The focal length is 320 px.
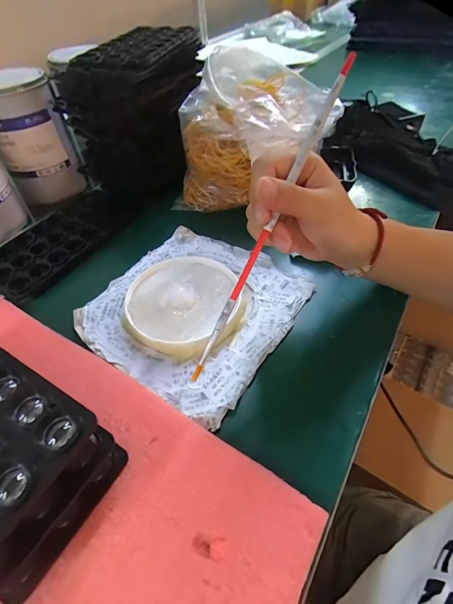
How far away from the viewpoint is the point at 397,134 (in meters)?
0.529

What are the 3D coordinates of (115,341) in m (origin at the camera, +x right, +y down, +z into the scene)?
(-0.111, 0.040, 0.323)

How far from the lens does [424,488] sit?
1.967ft

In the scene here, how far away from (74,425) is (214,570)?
123mm

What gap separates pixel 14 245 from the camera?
41.6 cm

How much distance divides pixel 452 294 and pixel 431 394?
56.0 centimetres

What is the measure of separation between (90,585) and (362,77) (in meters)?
1.036

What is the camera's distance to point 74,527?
8.40 inches

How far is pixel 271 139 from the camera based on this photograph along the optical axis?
0.378 metres

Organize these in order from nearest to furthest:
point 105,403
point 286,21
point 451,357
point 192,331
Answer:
point 105,403
point 192,331
point 451,357
point 286,21

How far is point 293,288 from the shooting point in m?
0.357

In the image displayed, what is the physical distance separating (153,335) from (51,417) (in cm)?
12.6

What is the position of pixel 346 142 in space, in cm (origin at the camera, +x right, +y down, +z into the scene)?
(19.1, -25.4, 51.5)

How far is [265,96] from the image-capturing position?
376 mm

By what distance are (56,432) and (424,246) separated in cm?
34.8

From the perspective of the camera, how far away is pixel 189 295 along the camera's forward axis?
341 mm

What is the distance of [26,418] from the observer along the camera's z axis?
0.196 meters

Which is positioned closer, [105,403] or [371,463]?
[105,403]

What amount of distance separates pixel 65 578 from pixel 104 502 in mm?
42

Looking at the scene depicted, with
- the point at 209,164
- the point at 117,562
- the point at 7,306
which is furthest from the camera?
the point at 209,164

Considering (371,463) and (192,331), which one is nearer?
(192,331)

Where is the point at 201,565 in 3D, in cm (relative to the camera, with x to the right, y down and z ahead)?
(-1.5, 16.2, 20.0)

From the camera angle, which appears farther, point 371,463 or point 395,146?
point 371,463
